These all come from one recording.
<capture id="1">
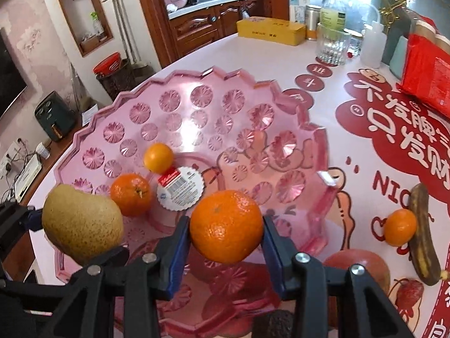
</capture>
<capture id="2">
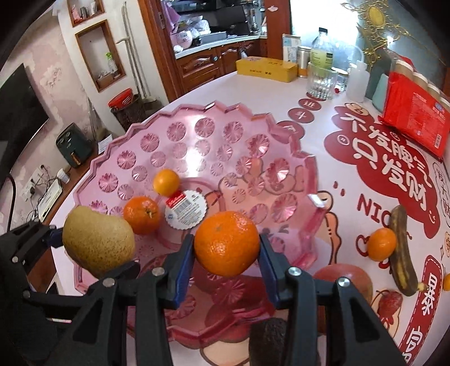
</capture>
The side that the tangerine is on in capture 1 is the left.
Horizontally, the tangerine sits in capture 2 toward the left.
